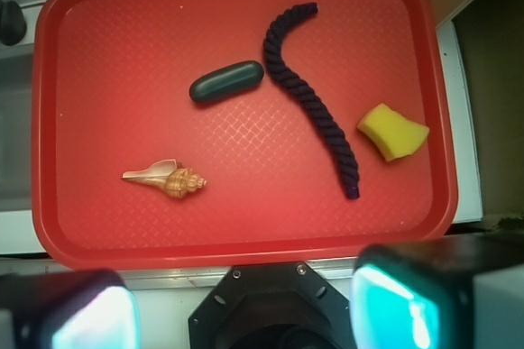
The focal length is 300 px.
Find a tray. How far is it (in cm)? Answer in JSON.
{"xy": [109, 71], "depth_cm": 30.2}
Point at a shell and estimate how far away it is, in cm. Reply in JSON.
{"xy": [171, 179], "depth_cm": 28.5}
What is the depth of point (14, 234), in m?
0.299
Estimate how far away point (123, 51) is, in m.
0.304
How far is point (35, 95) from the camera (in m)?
0.285
